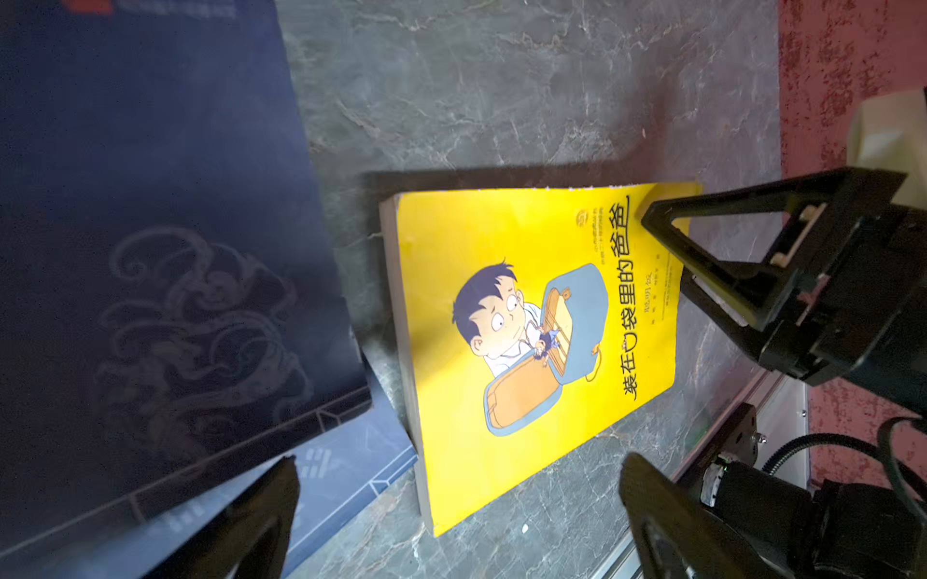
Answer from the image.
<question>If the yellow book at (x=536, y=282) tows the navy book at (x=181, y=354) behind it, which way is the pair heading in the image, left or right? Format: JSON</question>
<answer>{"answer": "right"}</answer>
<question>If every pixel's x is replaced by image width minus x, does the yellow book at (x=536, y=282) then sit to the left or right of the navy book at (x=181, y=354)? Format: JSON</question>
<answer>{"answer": "left"}</answer>
